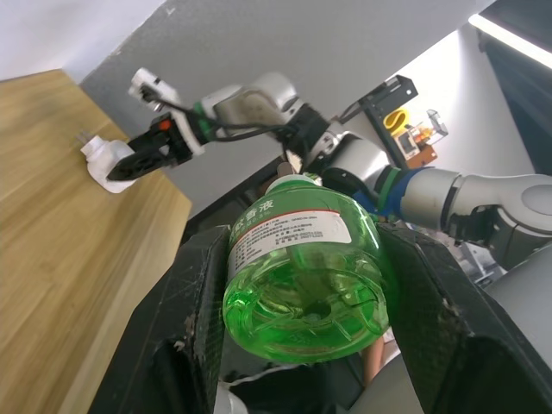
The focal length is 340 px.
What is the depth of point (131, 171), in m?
0.407
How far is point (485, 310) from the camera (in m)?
0.060
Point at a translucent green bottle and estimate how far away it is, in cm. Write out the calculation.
Pixel: (309, 273)
Opposite edges: (229, 265), (390, 273)
Span in pixels = √((390 − 229)² + (273 − 265)²) = 161 px
Actual span ≈ 3.6 cm
Distance from the camera = focal length × actual span / span in pixels = 340 × 3.6 / 161 = 7.6 cm
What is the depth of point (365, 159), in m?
0.366
